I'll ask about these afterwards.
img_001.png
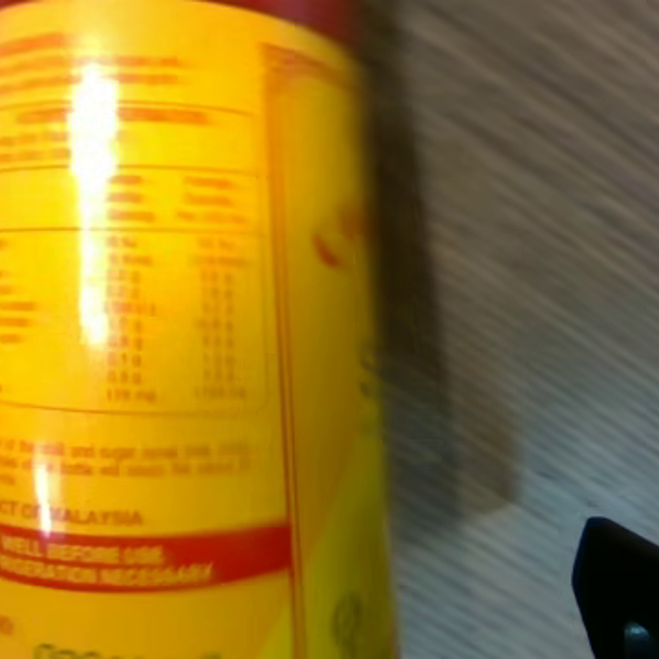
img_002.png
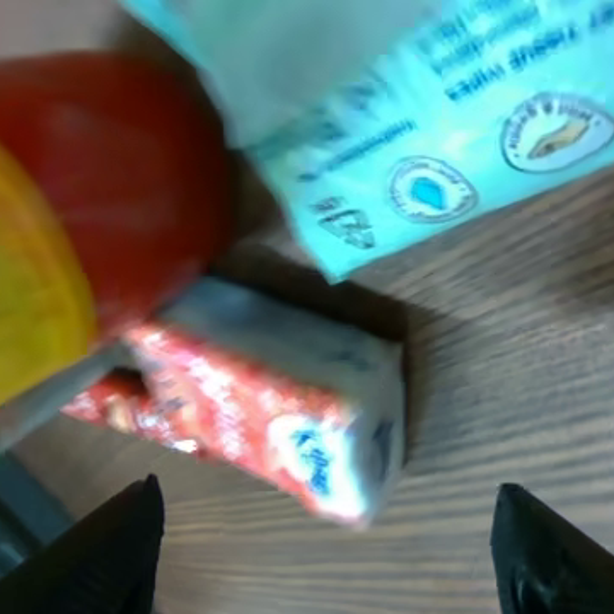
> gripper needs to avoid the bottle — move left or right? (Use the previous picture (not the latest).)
right
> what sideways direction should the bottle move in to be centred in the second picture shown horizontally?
right
